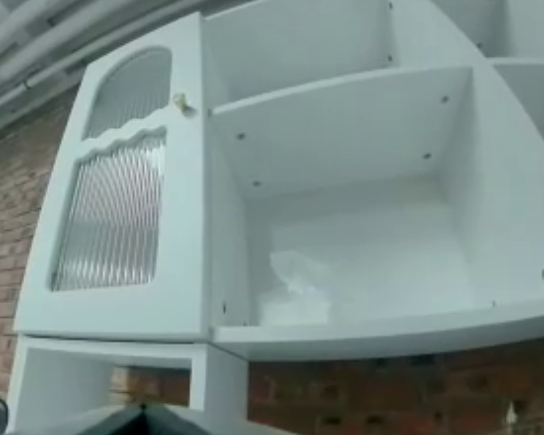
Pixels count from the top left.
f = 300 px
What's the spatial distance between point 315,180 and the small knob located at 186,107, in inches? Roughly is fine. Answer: About 11in.
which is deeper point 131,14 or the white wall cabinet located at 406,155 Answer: Point 131,14.
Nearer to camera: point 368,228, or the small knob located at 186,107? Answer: The small knob located at 186,107.
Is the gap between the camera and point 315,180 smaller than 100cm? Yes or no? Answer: Yes.
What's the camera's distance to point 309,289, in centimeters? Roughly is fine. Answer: About 53cm.
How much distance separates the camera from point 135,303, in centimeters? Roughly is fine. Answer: About 29cm.
